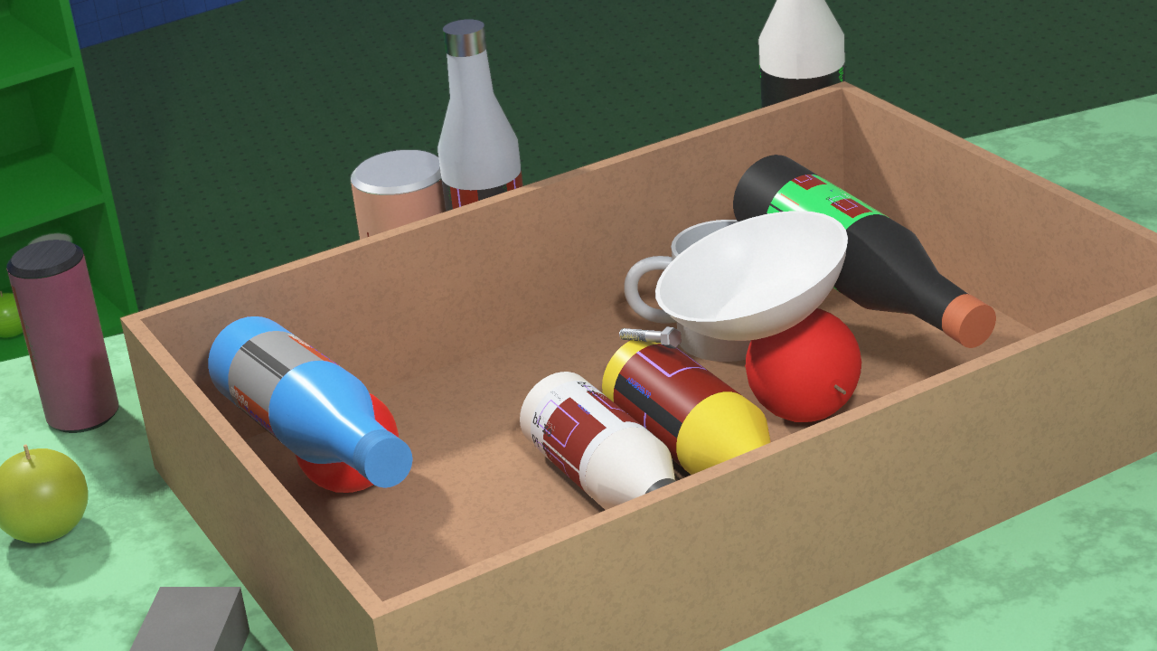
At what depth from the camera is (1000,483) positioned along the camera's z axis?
1.23 m

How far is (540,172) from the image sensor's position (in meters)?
3.85

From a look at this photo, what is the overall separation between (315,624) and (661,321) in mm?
433

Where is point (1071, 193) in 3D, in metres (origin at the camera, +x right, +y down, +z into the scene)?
(0.339, -0.090, 1.367)

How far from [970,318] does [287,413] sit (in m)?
0.43

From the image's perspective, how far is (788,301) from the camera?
1250 millimetres

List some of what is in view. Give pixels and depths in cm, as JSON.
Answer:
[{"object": "bottle", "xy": [683, 405], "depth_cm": 128.1}, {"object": "can", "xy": [63, 335], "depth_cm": 139.4}]

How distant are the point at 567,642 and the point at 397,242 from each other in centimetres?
40.5

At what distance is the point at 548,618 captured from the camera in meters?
1.08

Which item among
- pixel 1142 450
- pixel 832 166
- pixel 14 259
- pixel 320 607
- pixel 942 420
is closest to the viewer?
pixel 320 607

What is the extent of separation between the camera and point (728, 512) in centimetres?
112.0

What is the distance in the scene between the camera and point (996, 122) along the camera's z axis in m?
3.87

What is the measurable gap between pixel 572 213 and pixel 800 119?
0.682ft

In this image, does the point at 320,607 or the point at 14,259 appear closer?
the point at 320,607

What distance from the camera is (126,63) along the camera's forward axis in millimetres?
4552

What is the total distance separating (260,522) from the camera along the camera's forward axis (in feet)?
3.82

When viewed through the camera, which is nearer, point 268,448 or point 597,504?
point 597,504

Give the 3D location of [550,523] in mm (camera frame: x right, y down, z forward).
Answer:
(-18, 128, 1282)
